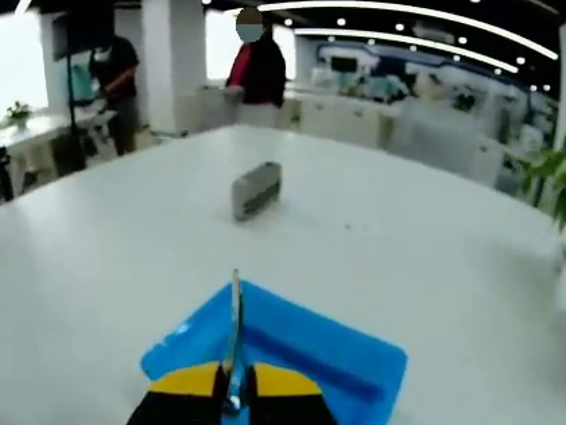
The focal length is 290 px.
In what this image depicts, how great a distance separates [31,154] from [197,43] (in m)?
2.629

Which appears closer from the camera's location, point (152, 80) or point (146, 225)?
point (146, 225)

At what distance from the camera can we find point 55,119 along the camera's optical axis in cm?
186.6

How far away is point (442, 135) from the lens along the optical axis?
1.323m

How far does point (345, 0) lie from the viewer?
11.595 feet

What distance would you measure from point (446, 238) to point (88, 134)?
2267mm

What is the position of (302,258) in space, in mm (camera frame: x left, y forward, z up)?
(-27, 383, -62)

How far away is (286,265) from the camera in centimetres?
36.8

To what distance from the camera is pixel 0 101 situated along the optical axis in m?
2.133

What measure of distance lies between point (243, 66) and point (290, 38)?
4.379 m

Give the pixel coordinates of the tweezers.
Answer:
[235, 319]

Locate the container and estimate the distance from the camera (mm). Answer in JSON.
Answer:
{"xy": [329, 369], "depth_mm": 227}

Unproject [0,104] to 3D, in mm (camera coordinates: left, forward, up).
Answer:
(3590, 2147, 1530)

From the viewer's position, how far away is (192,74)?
137.88 inches

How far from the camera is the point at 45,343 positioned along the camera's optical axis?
19.6 cm

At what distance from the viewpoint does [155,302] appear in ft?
0.927

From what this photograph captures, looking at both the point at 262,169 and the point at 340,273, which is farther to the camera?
the point at 262,169

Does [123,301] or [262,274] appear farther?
[262,274]

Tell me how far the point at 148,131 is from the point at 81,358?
4.291 metres
